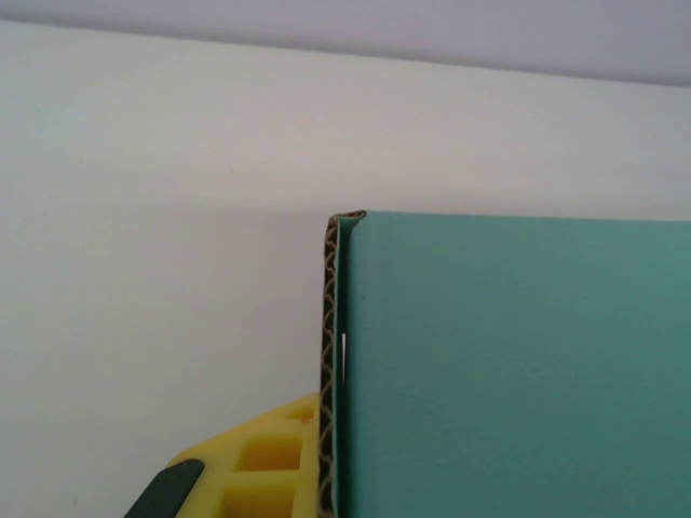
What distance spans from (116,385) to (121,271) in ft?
0.26

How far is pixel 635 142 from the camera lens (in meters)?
0.47

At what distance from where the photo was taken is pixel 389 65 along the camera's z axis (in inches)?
18.98

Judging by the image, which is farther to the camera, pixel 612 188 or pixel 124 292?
pixel 612 188

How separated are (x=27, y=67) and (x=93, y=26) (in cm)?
9.3

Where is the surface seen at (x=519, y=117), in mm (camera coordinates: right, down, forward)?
(197, -157, 465)

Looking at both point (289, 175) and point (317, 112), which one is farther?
point (317, 112)

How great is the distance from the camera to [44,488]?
208mm

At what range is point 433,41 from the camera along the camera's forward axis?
479 millimetres

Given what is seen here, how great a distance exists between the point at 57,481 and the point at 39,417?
37mm

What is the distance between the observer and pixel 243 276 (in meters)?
0.29

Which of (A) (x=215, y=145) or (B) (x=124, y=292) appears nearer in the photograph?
(B) (x=124, y=292)

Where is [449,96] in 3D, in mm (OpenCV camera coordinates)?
(119, -179, 465)

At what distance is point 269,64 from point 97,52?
0.17 m

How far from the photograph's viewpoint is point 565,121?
1.558 ft

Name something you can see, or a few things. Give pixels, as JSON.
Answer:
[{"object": "folded wall", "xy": [507, 368]}]

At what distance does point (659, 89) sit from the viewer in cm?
55.7

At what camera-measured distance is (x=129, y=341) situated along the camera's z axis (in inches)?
10.06
